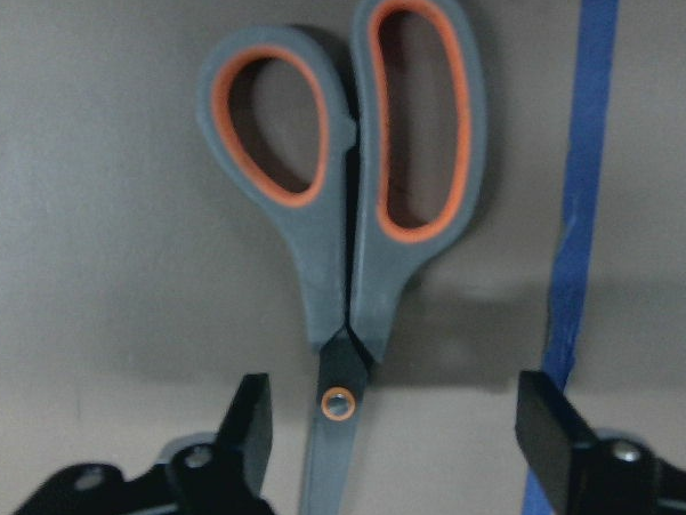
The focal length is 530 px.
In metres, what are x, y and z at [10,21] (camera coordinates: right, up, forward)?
(-0.097, 0.069, 0.155)

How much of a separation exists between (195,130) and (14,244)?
0.069 m

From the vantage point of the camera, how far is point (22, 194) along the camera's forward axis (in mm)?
164

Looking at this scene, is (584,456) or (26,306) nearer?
(584,456)

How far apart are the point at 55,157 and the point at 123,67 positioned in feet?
0.113

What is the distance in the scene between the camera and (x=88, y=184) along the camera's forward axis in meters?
0.162

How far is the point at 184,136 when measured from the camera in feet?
0.517

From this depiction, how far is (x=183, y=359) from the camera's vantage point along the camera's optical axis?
0.557 feet

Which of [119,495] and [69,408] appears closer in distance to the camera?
[119,495]

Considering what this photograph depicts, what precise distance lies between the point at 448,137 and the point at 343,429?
9.6 cm

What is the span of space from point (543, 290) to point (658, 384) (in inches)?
1.85

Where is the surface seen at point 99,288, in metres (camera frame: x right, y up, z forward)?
(-0.077, -0.010, 0.168)

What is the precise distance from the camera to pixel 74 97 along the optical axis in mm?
158

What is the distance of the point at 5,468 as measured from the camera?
0.181m

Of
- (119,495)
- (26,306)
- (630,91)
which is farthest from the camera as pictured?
(26,306)

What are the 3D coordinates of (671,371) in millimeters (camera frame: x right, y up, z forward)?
(101, -35, 160)

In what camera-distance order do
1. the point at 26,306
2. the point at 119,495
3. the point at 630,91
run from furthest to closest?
the point at 26,306 → the point at 630,91 → the point at 119,495

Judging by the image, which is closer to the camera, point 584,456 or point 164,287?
point 584,456

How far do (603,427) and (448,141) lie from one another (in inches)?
4.05

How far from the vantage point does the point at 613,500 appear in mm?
89

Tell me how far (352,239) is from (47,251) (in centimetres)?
9.6

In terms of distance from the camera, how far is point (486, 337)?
0.162 meters

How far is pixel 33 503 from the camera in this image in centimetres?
9.1
